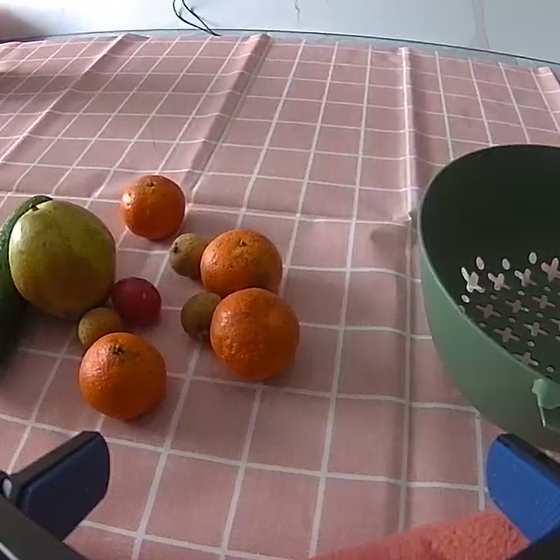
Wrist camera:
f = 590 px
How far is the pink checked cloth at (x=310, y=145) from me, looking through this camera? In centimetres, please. 47 centimetres.
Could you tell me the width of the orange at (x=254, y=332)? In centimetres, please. 4 centimetres.
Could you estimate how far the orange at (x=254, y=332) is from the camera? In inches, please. 11 inches.
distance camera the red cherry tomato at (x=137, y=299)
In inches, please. 13 inches.
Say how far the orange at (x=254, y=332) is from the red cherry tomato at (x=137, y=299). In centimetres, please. 8 centimetres.
